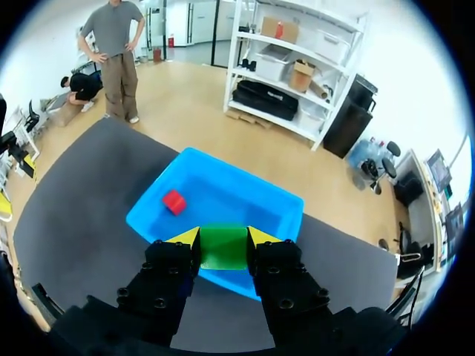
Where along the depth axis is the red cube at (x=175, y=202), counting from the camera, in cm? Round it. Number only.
25

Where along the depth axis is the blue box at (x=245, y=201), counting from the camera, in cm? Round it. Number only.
30

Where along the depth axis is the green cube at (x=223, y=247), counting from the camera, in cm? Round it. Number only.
10

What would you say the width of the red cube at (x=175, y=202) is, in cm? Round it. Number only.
4

